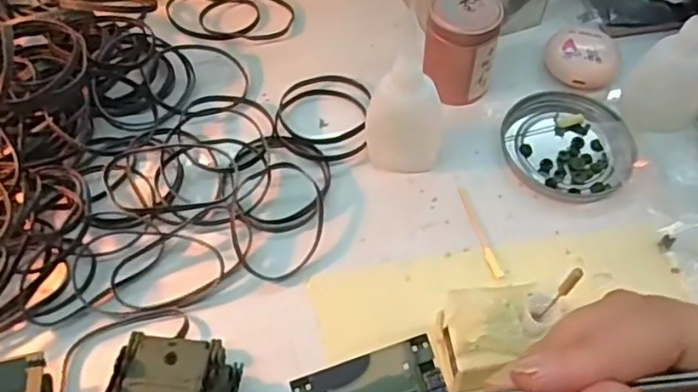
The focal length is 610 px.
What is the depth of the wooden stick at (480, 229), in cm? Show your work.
Endpoints: (458, 188), (501, 279)
Actual size ≈ 5.6 cm
Size in the image = √((501 − 458)² + (279 − 188)²) = 101 px
Distance from the camera = focal length × actual size / size in the image = 610 × 5.6 / 101 = 33.8 cm
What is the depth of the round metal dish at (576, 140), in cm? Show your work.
Endpoints: (501, 146), (636, 147)
Actual size ≈ 8.3 cm
Size in the image = √((636 − 501)² + (147 − 146)²) = 135 px
Distance from the camera = focal length × actual size / size in the image = 610 × 8.3 / 135 = 37.5 cm
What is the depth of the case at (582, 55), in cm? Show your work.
Endpoints: (543, 59), (621, 58)
Actual size ≈ 5.2 cm
Size in the image = √((621 − 543)² + (59 − 58)²) = 78 px
Distance from the camera = focal length × actual size / size in the image = 610 × 5.2 / 78 = 40.7 cm
